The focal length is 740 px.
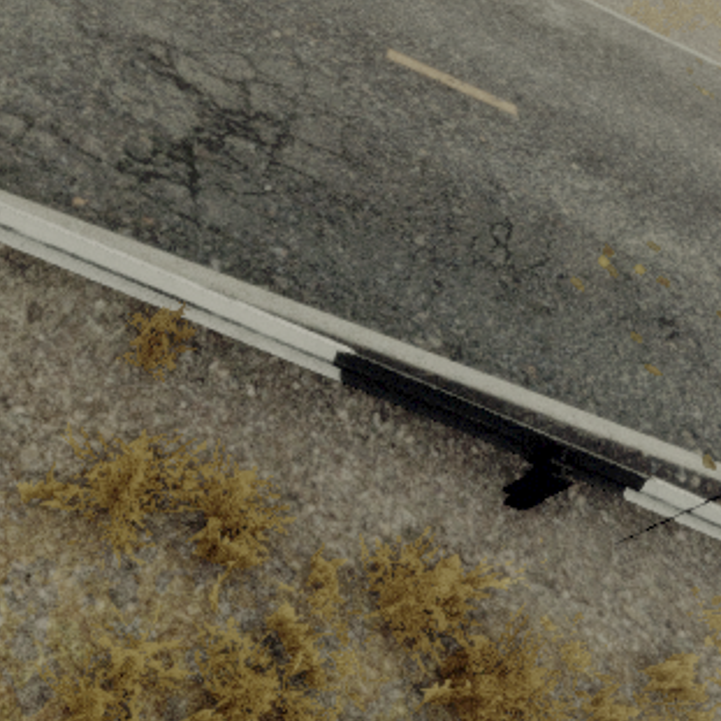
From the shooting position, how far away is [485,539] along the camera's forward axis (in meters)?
5.48

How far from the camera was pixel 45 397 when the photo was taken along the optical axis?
14.6ft

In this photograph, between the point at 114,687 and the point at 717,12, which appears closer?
the point at 114,687

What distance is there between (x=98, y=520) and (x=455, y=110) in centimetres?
565

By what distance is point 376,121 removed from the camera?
23.8 feet

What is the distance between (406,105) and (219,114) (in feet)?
6.84

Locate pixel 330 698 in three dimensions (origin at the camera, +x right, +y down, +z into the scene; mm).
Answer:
(-194, 2010, 4275)

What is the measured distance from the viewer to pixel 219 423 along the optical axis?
495 cm

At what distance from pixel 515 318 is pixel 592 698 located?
3.04 m

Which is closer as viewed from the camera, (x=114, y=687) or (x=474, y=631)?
(x=114, y=687)

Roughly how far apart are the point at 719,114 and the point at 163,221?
8.15 metres

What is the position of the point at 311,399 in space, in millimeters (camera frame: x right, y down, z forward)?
(-390, 303, 5423)

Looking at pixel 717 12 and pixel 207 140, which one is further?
pixel 717 12

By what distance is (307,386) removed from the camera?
546cm

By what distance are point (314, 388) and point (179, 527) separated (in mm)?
1546

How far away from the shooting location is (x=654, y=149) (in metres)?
9.33

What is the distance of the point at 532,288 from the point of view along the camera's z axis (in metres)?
6.98

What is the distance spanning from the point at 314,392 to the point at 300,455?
1.76 ft

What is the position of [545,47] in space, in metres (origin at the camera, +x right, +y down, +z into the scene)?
(2.05, -3.63, 9.65)

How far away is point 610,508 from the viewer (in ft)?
20.4

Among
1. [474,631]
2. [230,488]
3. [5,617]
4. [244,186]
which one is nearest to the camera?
[5,617]

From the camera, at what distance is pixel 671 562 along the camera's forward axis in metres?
6.22

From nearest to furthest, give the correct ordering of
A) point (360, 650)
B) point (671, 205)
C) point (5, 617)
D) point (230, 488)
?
point (5, 617)
point (230, 488)
point (360, 650)
point (671, 205)
